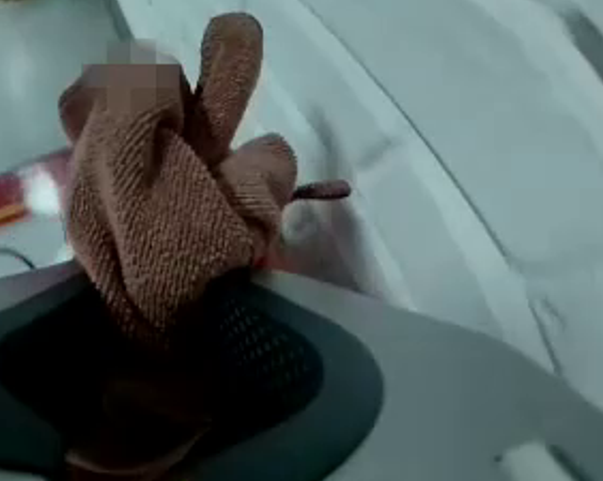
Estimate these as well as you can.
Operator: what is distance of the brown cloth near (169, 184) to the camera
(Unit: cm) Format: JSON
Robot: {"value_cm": 8.4}
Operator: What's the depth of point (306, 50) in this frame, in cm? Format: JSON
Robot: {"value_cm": 13.8}
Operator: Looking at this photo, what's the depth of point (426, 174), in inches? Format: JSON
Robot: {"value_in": 4.8}
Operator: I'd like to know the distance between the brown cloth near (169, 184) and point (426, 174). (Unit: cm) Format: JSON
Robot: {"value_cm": 9.1}
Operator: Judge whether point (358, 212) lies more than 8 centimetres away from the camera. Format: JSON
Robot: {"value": true}
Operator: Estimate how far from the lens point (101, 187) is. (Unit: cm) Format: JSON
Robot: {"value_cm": 7.6}
